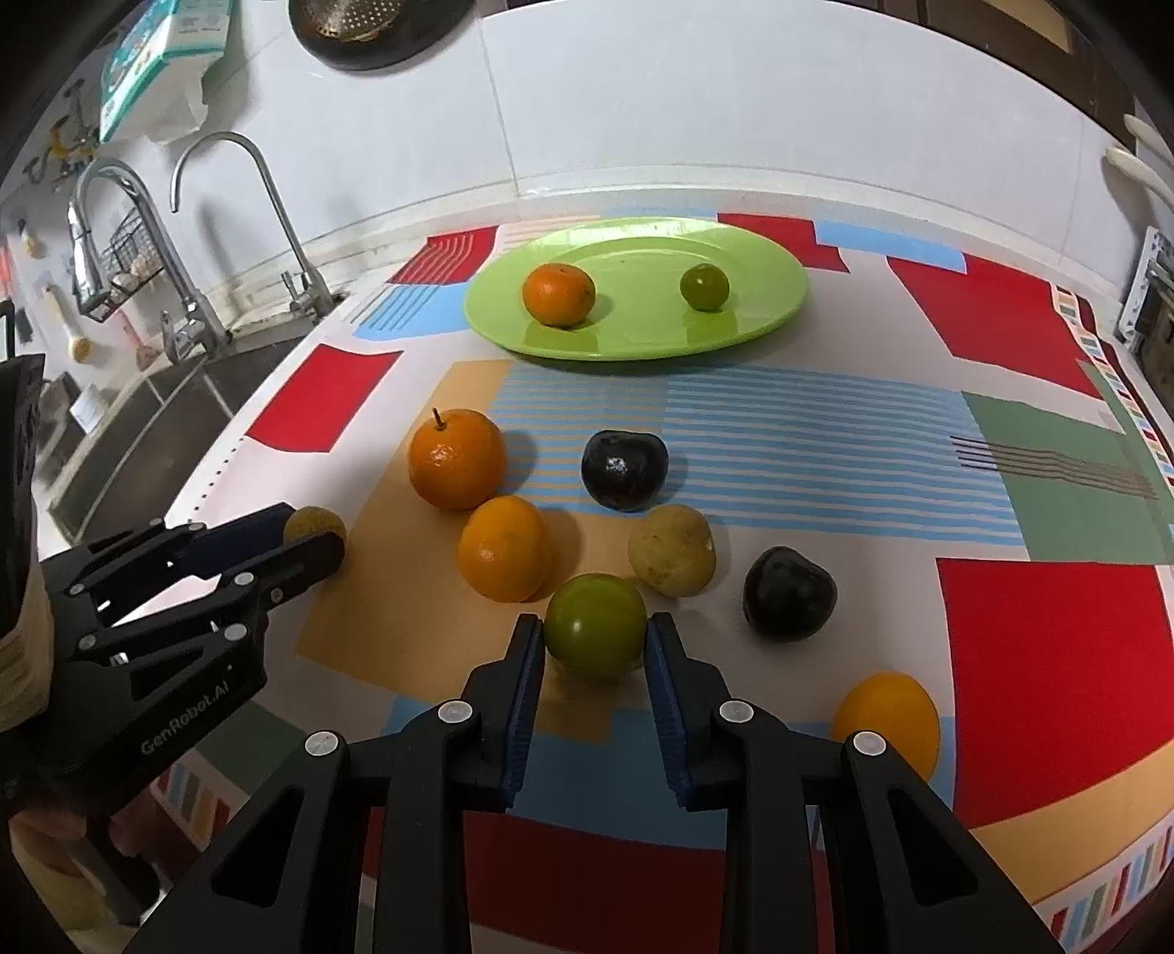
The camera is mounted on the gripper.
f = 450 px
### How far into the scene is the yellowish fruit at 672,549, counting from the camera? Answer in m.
I'd estimate 0.13 m.

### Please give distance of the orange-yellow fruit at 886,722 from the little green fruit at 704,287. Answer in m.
roughly 0.22 m

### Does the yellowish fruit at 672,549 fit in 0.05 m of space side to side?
yes

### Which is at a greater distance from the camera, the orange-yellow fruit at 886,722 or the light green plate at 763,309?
Farther: the light green plate

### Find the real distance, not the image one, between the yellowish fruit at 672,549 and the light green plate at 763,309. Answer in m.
Straight line: 0.17 m.

